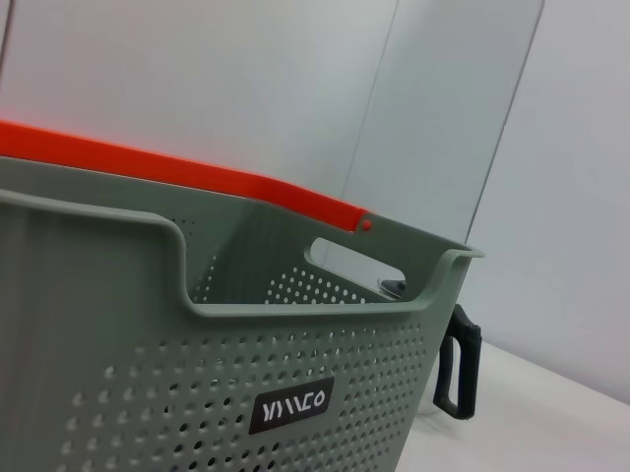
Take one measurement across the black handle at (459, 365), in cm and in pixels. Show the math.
Physical span ≈ 10.0 cm
Opposite edges: (452, 417), (466, 315)
Apparent span = √((466 - 452)² + (417 - 315)²) = 103 px
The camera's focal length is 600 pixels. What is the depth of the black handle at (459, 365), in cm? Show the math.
Distance = focal length · physical span / apparent span = 600 · 10.0 / 103 = 58.3 cm
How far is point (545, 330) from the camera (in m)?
0.944
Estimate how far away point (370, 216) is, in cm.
51.4
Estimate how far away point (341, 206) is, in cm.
53.2
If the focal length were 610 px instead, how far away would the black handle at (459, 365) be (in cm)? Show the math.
Distance = focal length · physical span / apparent span = 610 · 10.0 / 103 = 59.2 cm
